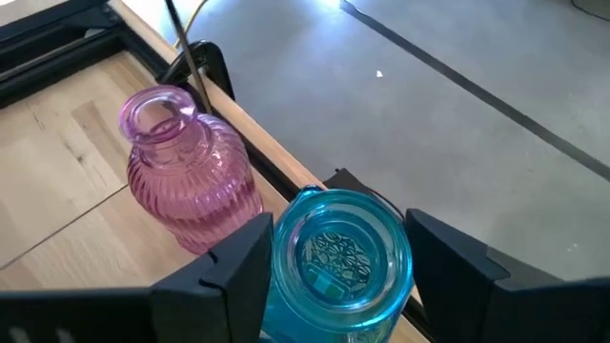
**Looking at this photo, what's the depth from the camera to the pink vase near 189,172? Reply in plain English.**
0.143 m.

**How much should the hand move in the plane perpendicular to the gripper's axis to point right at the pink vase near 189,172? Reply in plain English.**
Jog 0.067 m to the left and 0.005 m up.

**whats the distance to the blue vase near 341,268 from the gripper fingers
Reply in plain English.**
Around 0.015 m to the blue vase near 341,268.

